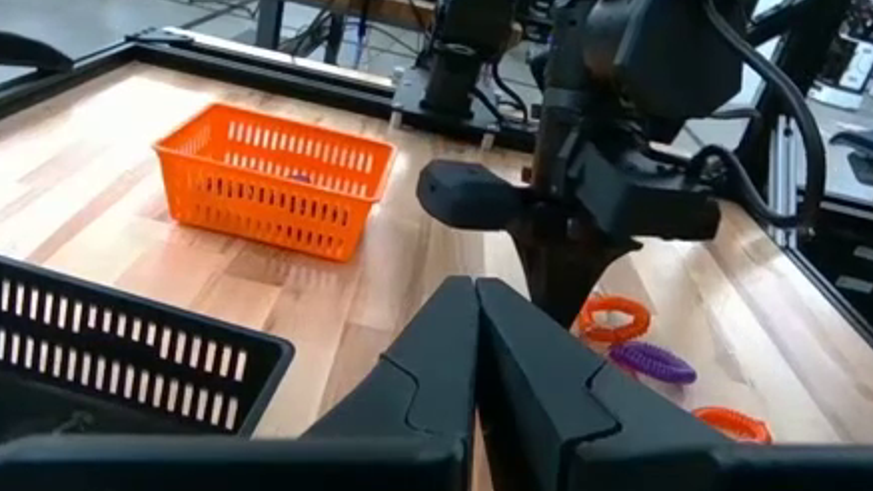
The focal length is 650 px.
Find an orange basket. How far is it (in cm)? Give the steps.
Location: (274, 180)
Edge pixels: (159, 152), (372, 204)
Size in pixels = sqrt((372 - 159)**2 + (204 - 152)**2) = 219 px
Actual size ~ 14.2 cm
Depth = focal length * actual size / size in pixels = 650 * 14.2 / 219 = 42.1 cm
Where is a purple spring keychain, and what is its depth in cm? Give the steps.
Location: (652, 362)
Edge pixels: (613, 347), (696, 376)
Size in pixels = sqrt((696 - 613)**2 + (376 - 347)**2) = 88 px
Actual size ~ 5.1 cm
Depth = focal length * actual size / size in pixels = 650 * 5.1 / 88 = 37.7 cm
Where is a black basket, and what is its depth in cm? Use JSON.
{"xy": [4, 352], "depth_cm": 29.3}
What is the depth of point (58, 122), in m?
0.552
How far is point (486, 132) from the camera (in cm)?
74.1
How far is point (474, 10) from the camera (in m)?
0.679
